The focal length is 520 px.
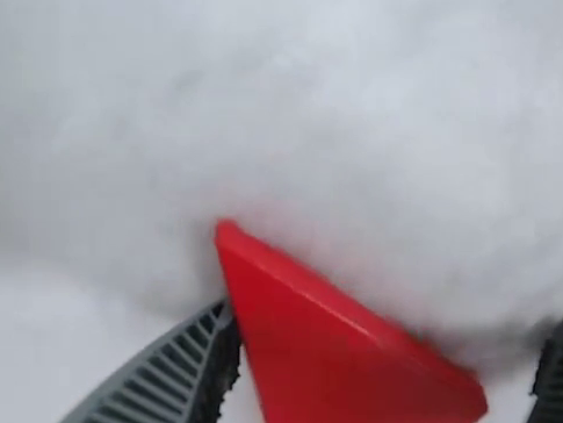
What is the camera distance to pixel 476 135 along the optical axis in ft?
0.33

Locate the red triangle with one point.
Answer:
(351, 393)

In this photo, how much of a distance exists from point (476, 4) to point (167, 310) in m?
0.09

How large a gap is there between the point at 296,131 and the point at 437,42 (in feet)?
0.10

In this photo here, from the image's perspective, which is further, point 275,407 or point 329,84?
point 275,407

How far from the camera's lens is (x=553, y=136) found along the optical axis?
0.328ft

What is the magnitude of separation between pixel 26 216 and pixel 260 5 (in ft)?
0.20

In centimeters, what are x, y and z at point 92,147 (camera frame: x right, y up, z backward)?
(-3.6, 1.2, -10.0)

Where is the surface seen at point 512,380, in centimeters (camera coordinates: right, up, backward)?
(5.4, -3.9, -12.3)

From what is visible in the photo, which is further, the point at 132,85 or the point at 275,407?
the point at 275,407

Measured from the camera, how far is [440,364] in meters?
0.11

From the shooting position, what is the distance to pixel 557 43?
0.307 feet

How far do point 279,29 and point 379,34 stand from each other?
0.057ft

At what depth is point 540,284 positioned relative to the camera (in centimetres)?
11.3

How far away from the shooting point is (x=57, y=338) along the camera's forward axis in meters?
0.12

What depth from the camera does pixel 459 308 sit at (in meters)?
0.12

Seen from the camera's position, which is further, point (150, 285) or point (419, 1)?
point (150, 285)

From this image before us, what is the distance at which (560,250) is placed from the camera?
0.11 meters
